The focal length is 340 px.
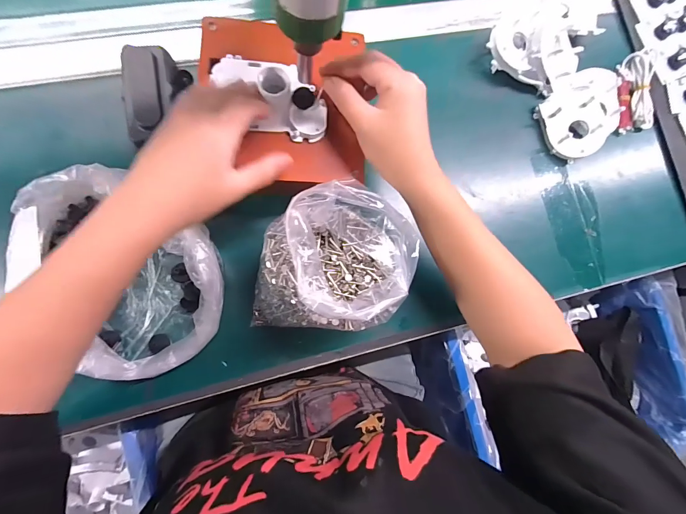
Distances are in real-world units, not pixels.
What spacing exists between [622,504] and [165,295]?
380 millimetres

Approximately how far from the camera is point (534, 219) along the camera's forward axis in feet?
1.310

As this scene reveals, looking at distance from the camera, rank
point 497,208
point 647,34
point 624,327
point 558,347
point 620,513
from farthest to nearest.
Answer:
1. point 624,327
2. point 647,34
3. point 497,208
4. point 558,347
5. point 620,513

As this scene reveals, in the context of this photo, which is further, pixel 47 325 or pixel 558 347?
pixel 558 347

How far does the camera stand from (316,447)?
0.263 m

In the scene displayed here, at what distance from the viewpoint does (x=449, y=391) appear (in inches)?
21.75

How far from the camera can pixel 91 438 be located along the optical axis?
0.568 m

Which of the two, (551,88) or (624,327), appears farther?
(624,327)

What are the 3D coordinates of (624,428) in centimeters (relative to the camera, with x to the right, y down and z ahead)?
(19.0, 11.6, 22.6)

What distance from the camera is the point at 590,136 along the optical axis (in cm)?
39.5

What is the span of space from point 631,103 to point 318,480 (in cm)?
54.6

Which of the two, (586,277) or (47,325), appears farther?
(586,277)

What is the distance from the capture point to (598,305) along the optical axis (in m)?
0.663

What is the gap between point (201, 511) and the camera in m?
0.191

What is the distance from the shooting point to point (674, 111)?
438 millimetres

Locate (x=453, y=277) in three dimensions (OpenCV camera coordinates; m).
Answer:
(0.104, 0.020, 0.316)

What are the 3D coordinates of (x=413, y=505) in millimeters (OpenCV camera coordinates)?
(41, 145, 196)

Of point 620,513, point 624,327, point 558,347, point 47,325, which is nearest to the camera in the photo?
point 620,513

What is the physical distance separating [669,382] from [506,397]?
54.3 cm

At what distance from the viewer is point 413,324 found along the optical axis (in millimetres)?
365

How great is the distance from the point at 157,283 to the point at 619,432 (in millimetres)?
398

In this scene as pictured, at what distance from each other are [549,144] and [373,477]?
414 millimetres

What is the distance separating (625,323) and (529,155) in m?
0.429
